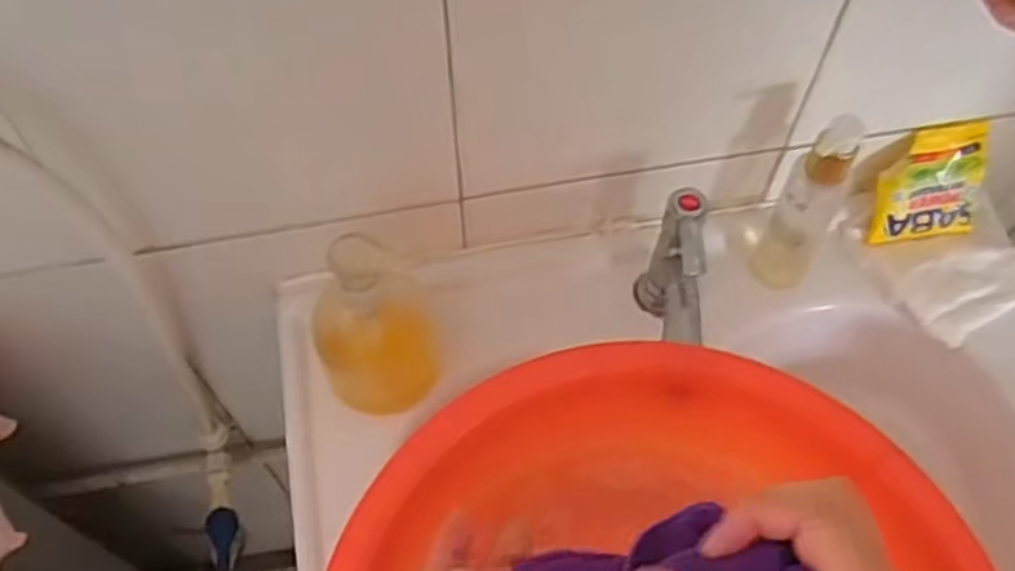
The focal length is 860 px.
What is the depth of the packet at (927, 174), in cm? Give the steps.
Endpoints: (927, 125), (927, 238)
Physical span ≈ 8.9 cm
Span in the image = 238 − 125 = 113 px
Depth = focal length × physical span / span in the image = 860 × 8.9 / 113 = 67.7 cm
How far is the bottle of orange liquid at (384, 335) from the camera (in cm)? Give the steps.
Endpoints: (335, 238), (406, 411)
Physical span ≈ 12.8 cm
Span in the image = √((406 − 335)² + (411 − 238)²) = 187 px
Depth = focal length × physical span / span in the image = 860 × 12.8 / 187 = 58.9 cm
